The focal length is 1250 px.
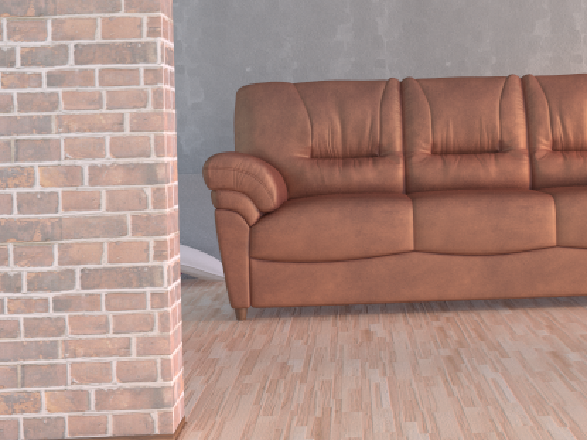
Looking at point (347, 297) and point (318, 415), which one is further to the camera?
point (347, 297)

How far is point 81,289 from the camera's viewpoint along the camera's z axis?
3.01 metres

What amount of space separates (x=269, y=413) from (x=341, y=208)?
1.72 metres

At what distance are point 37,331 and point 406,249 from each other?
2.13 meters

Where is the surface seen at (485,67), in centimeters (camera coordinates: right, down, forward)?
(102, -81, 655)

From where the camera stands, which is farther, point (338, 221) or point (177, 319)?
point (338, 221)

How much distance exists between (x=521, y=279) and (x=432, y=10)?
2145mm

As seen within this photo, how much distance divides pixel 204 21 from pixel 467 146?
5.81 feet

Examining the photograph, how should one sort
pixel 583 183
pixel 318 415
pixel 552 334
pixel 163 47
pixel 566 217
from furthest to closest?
pixel 583 183 > pixel 566 217 > pixel 552 334 > pixel 318 415 > pixel 163 47

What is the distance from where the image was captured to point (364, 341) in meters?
4.33

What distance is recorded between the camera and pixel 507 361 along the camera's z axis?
12.6 ft

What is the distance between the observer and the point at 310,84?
5.70 metres

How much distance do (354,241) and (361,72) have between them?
1.92m

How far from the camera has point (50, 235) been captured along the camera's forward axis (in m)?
3.01

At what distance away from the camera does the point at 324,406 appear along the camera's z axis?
3327mm

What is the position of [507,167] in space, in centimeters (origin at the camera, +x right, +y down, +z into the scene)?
(93, -23, 544)

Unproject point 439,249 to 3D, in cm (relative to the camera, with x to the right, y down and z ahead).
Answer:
(57, 12, 487)

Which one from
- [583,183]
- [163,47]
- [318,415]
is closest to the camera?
[163,47]

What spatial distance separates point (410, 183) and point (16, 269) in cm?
272

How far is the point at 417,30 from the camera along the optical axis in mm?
6552

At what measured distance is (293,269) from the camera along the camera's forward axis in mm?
4910

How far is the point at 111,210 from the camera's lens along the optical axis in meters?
3.00
